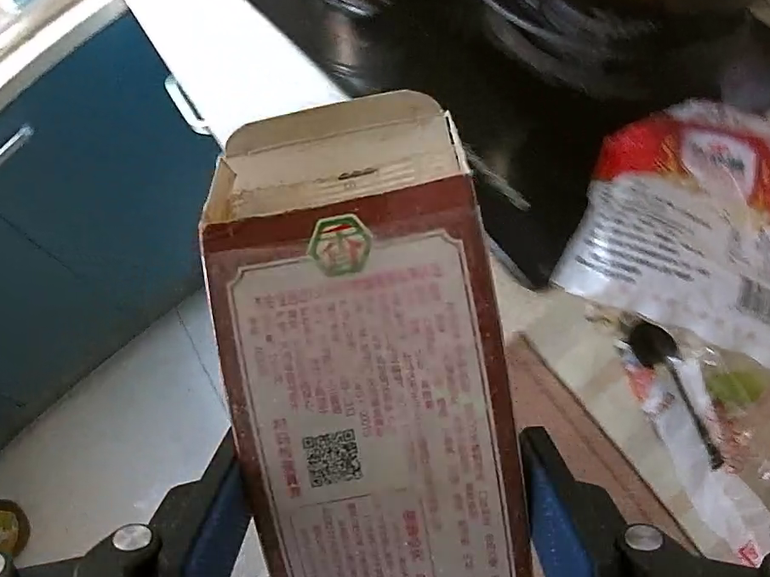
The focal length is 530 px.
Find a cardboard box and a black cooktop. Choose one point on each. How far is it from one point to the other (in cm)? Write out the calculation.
Cardboard box: pixel (360, 339), depth ≈ 10.2 cm
Black cooktop: pixel (530, 125), depth ≈ 38.0 cm
Gap in the image plane ≈ 18.2 cm
Depth gap = 38.0 − 10.2 = 27.8 cm
Straight-line distance = √(gap in the image plane² + depth gap²) = √(18.2² + 27.8²) = 33.2 cm
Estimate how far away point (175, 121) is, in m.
0.886
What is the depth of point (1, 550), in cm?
103.1
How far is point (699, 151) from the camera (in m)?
0.303
